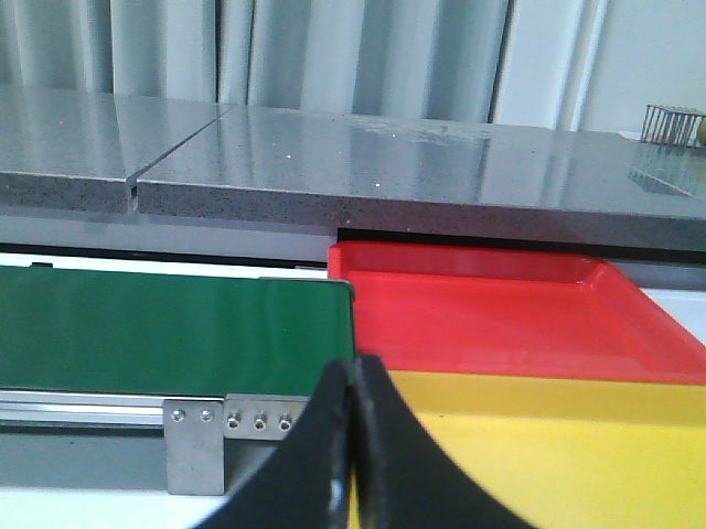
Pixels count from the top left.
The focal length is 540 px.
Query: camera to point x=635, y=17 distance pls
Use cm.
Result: Roughly 111.0 cm
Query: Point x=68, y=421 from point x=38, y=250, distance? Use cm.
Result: Roughly 38.9 cm
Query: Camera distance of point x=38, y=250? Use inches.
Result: Roughly 24.5 in
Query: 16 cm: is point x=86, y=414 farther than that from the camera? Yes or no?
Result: Yes
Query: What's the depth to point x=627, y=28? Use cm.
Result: Roughly 111.8 cm
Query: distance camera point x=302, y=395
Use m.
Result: Roughly 0.310 m
